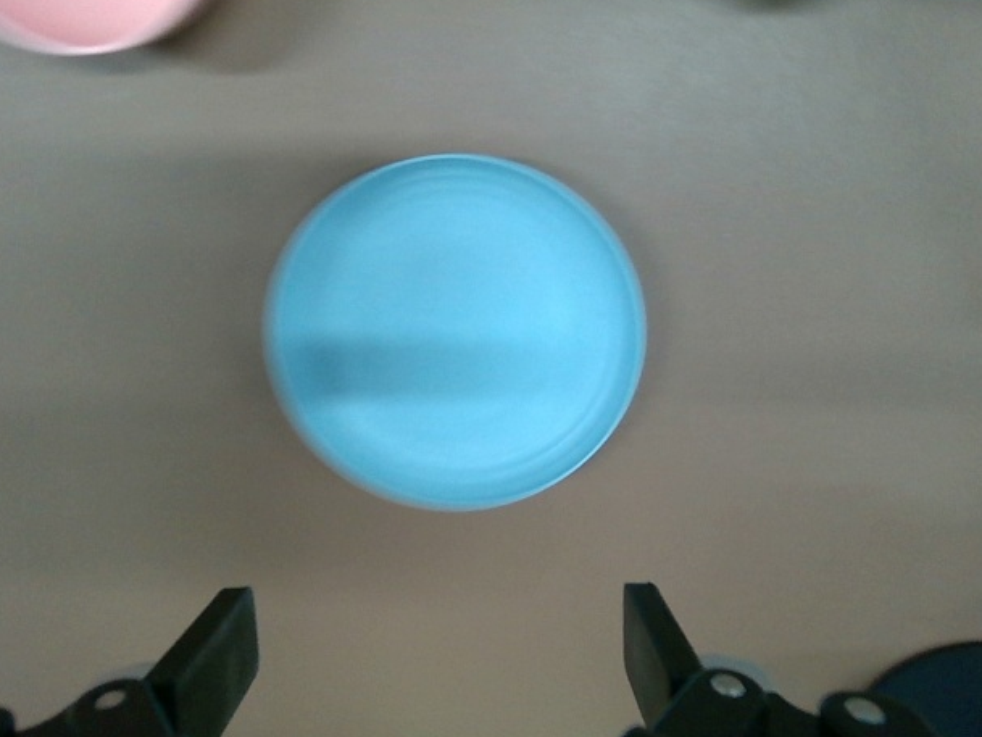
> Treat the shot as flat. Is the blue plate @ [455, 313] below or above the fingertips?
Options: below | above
above
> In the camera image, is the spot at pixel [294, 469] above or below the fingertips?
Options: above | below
above
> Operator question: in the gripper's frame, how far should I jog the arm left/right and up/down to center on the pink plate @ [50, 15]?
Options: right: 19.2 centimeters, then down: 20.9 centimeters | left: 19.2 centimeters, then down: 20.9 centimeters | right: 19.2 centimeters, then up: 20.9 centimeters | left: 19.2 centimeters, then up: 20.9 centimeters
left: 19.2 centimeters, then up: 20.9 centimeters
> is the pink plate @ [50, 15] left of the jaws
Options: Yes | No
Yes
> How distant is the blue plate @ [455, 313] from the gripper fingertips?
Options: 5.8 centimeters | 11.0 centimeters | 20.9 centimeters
20.9 centimeters
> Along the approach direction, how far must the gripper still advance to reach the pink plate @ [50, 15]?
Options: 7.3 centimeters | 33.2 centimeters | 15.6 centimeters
15.6 centimeters
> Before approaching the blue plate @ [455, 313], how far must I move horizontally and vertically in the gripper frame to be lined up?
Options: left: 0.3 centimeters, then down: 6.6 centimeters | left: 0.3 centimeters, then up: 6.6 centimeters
left: 0.3 centimeters, then up: 6.6 centimeters
